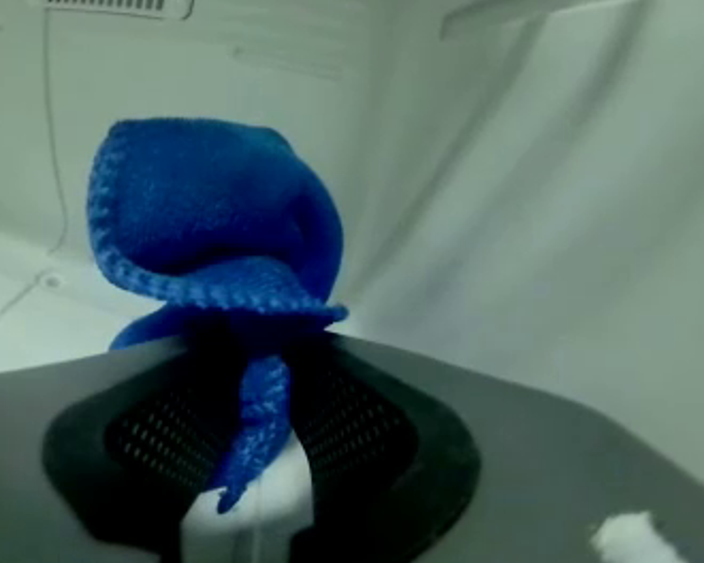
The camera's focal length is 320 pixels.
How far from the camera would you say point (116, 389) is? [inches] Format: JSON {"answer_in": 2.5}
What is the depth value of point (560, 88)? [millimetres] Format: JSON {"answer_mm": 67}
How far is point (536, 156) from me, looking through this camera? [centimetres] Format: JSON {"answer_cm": 7.7}
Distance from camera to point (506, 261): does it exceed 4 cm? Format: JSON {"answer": true}
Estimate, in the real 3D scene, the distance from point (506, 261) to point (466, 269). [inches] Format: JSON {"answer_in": 0.7}
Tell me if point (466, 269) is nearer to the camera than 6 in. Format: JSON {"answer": true}
